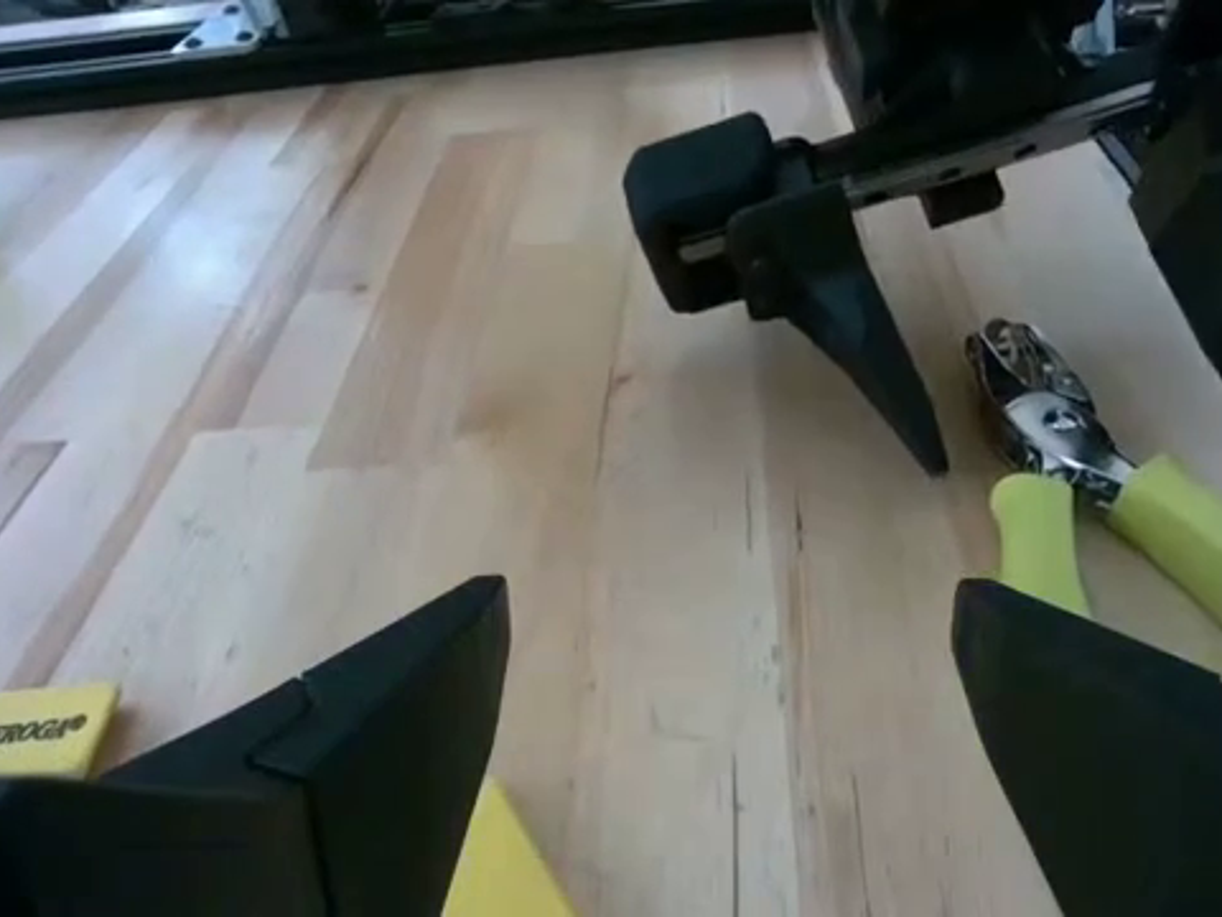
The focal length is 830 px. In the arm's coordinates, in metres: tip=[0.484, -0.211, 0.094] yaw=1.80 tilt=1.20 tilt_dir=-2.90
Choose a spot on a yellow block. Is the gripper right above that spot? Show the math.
Yellow block: at (29, 734)
Going straight down, the gripper lands at: (723, 839)
Gap right in the picture ~ -0.148 m
Gap up in the picture ~ 0.024 m
Picture right, in the arm's axes = (cos(yaw), sin(yaw)) = (cos(1.80), sin(1.80)) = (-0.227, 0.974)
Picture up, in the arm's axes = (-sin(yaw), cos(yaw)) = (-0.974, -0.227)
Move = gap right * picture right + gap up * picture up = -0.148 * (-0.227, 0.974) + 0.024 * (-0.974, -0.227) = (0.010, -0.150) m
Goal = tip + move = (0.484, -0.211) + (0.010, -0.150) = (0.494, -0.361) m
Length of the move = sqrt(0.010**2 + (-0.150)**2) = 0.150 m
Lined up (within 0.02 m)? 0.150 >= 0.02, so no
